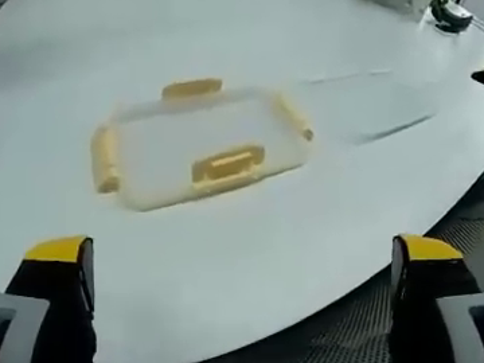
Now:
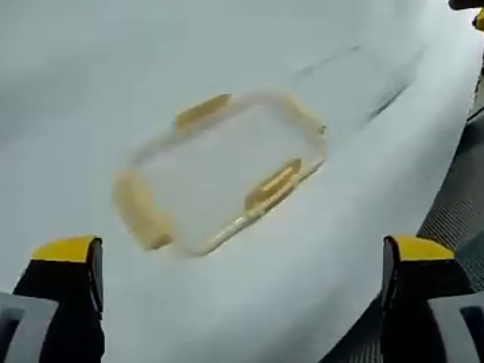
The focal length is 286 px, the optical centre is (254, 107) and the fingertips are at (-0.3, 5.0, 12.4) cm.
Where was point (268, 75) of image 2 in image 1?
[275, 77]
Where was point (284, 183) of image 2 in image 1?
[241, 168]
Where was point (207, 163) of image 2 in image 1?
[181, 135]
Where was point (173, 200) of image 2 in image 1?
[137, 157]
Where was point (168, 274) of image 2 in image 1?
[106, 219]
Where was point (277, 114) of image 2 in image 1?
[268, 111]
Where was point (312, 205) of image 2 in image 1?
[273, 199]
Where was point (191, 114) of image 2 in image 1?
[178, 89]
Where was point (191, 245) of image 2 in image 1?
[133, 199]
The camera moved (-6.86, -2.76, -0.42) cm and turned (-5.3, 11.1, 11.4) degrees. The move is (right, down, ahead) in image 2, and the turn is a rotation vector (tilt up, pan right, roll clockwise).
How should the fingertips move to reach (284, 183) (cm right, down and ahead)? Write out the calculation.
In image 1: (241, 168)
Lens distortion: small
With the camera's turn undone = (241, 168) rotated by (5.3, -11.1, -11.4) degrees = (195, 149)
Shift in x = 195 - 284 = -89 px
Pixels from centre = 195 - 254 = -59 px
Depth = (focal length × move right - pixels from centre × move ahead) / shift = (286 × (-6.86) - (-59) × (-0.42)) / (-89) = (-1961.96 - 24.78) / (-89) = -1986.74 / (-89) = 22.3 cm
Right of the camera ≈ 2.3 cm
Down from the camera ≈ 6.1 cm
Offset = (right, down, depth) - fingertips = (2.3, 6.1, 22.3) - (-0.3, 5.0, 12.4) = (2.6, 1.1, 9.9) cm
Between the fingers? no
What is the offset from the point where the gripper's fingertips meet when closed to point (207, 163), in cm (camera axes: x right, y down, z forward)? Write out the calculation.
In image 1: (181, 135)
Lens distortion: small
With the camera's turn undone = (181, 135) rotated by (5.3, -11.1, -11.4) degrees = (124, 130)
Shift in x = 124 - 207 = -83 px
Pixels from centre = 124 - 254 = -130 px
Depth = (focal length × move right - pixels from centre × move ahead) / shift = (286 × (-6.86) - (-130) × (-0.42)) / (-83) = (-1961.96 - 54.6) / (-83) = -2016.56 / (-83) = 24.3 cm
Right of the camera ≈ -4.1 cm
Down from the camera ≈ 4.9 cm
Offset = (right, down, depth) - fingertips = (-4.1, 4.9, 24.3) - (-0.3, 5.0, 12.4) = (-3.8, -0.1, 11.9) cm
Between the fingers? no
